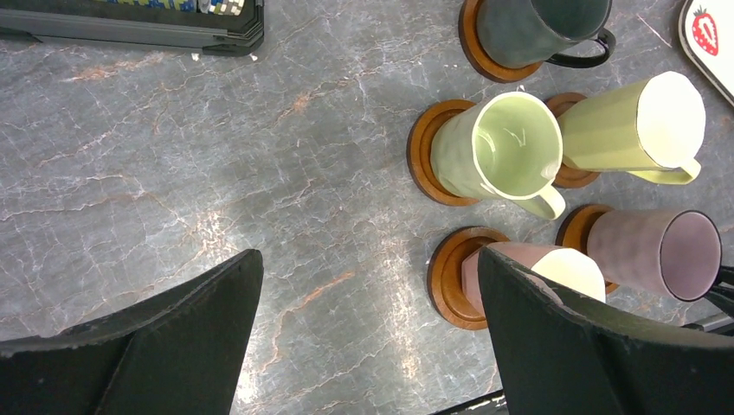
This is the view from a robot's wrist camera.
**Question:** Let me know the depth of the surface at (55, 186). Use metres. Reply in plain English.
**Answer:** Depth: 0.294 m.

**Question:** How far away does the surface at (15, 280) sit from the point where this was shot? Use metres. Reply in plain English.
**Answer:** The depth is 0.288 m.

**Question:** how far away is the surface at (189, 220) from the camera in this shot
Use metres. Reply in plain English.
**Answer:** Its depth is about 0.322 m.

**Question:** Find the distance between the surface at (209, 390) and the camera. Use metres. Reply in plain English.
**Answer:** That's 0.100 m.

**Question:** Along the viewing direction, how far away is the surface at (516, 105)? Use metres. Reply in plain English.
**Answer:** Estimated at 0.314 m.

